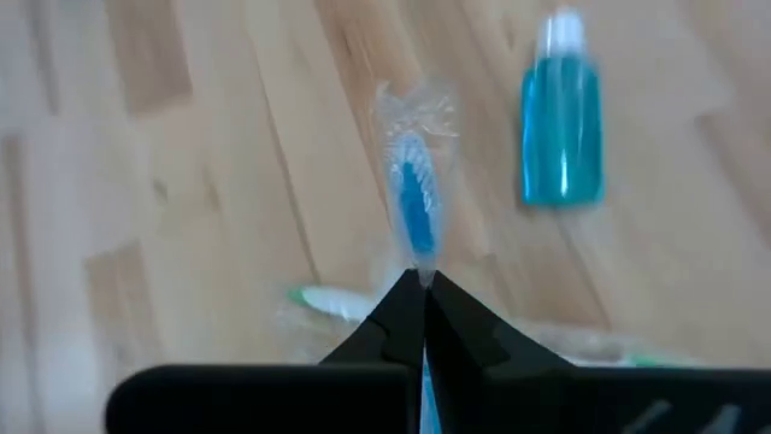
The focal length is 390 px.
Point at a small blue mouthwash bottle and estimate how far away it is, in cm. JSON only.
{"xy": [563, 182], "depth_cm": 17.2}
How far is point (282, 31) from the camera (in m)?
0.233
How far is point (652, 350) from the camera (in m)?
0.170
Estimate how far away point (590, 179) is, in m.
0.173
